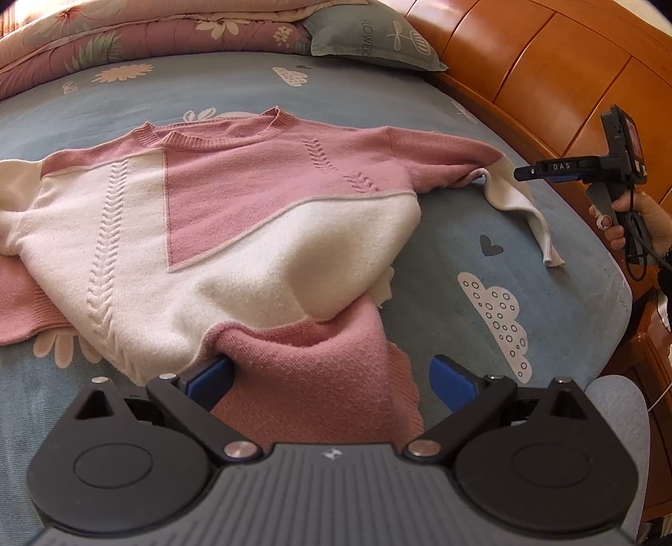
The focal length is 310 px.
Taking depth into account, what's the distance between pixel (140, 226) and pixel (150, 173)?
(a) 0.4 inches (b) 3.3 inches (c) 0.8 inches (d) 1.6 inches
b
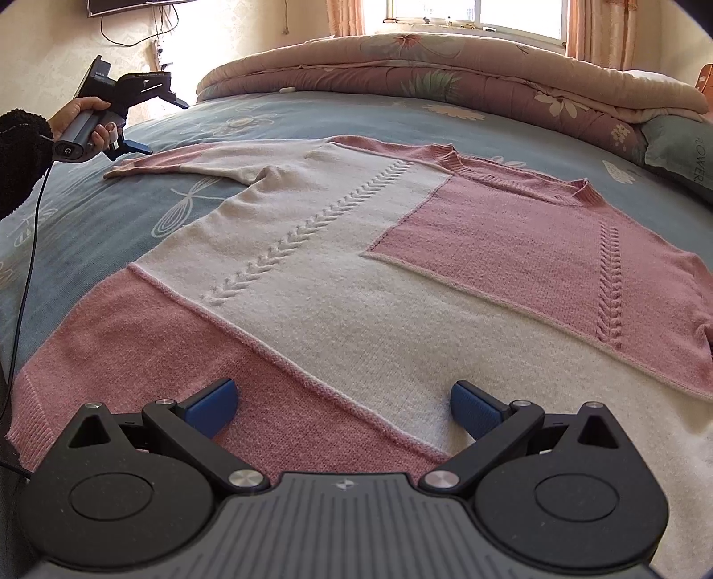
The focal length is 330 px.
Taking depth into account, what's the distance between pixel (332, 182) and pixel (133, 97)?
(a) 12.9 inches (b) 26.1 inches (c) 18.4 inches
a
